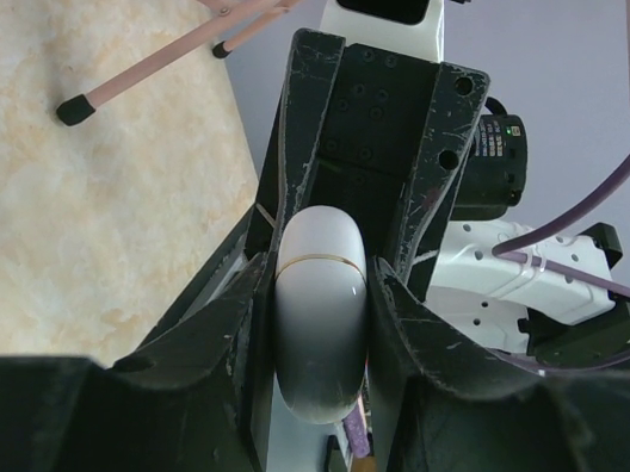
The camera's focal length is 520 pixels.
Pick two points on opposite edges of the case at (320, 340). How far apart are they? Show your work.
Actual size ≈ 5.3 cm
Edge pixels: (320, 205), (320, 423)
Size in pixels = 423 - 205 = 218 px
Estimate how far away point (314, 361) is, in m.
0.112
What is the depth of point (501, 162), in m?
0.290
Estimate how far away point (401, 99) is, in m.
0.214
